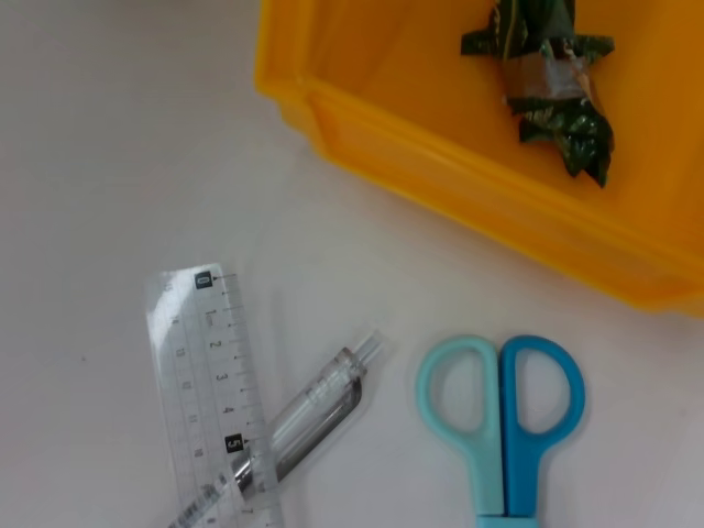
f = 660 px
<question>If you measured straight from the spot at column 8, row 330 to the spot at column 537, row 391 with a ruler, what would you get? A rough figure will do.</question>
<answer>~17 cm.</answer>
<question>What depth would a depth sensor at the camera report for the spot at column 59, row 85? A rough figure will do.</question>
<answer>~24 cm.</answer>
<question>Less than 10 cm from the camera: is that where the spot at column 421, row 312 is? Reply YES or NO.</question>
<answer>NO.</answer>
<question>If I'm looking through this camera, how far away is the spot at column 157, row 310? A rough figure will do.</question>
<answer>~22 cm.</answer>
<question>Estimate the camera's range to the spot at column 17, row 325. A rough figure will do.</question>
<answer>~22 cm.</answer>
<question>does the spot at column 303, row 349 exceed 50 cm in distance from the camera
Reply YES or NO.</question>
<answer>NO.</answer>
